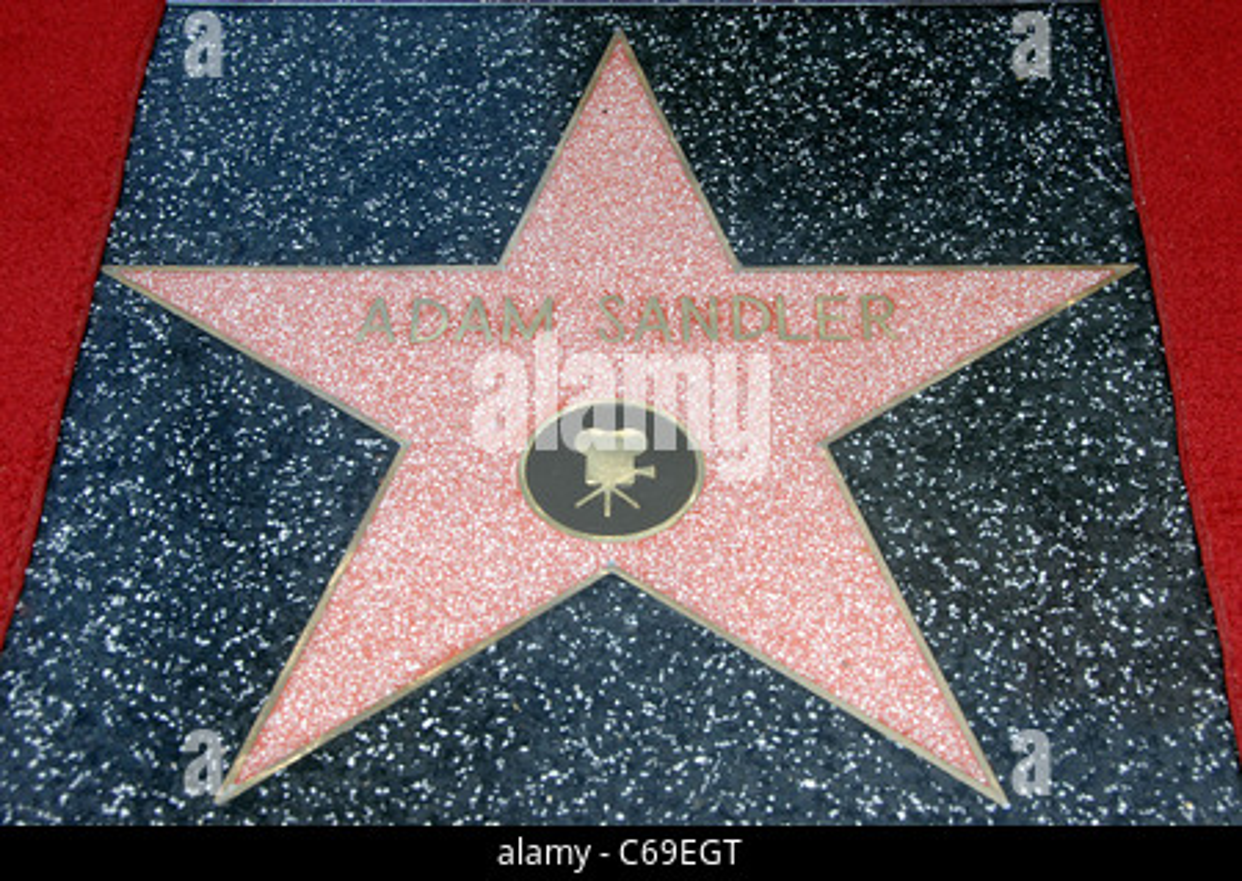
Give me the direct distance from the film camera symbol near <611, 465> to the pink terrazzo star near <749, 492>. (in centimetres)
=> 11
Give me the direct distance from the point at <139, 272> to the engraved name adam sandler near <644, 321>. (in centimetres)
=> 42
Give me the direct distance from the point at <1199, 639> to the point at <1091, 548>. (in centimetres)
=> 10
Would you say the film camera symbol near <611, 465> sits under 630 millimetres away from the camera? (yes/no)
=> no
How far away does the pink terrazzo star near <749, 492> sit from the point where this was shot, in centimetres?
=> 134
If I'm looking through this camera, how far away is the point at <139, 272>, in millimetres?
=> 1443
